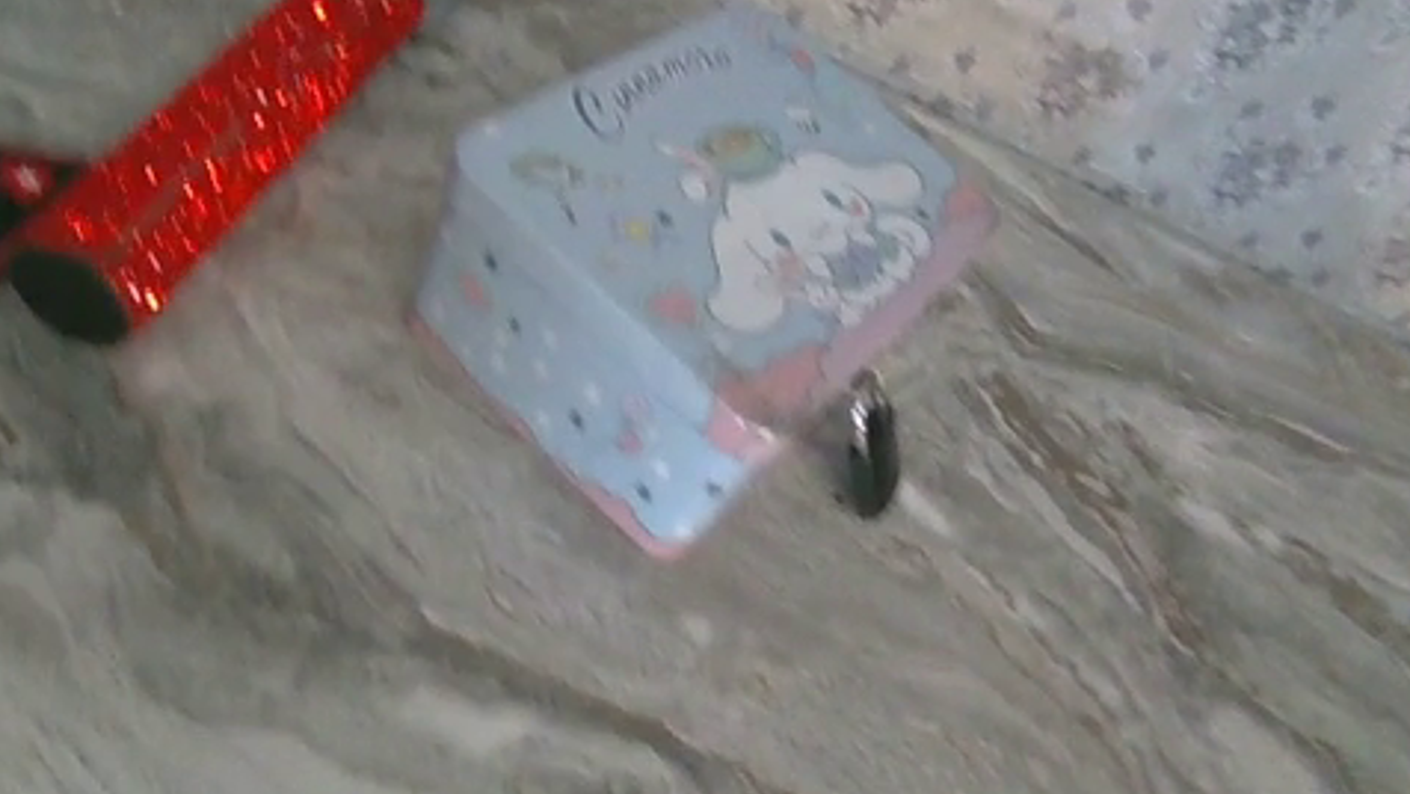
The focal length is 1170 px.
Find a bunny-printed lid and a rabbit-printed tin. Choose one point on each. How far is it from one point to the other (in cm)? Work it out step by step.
Bunny-printed lid: at (730, 191), depth ≈ 36.8 cm
Rabbit-printed tin: at (691, 235), depth ≈ 34.9 cm
Offset in the image plane ≈ 2.2 cm
Depth offset = 36.8 − 34.9 = 1.9 cm
Straight-line distance = √(offset in the image plane² + depth offset²) = √(2.2² + 1.9²) = 2.9 cm
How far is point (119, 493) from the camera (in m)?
0.314
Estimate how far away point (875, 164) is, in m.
0.408
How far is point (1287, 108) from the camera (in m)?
0.597
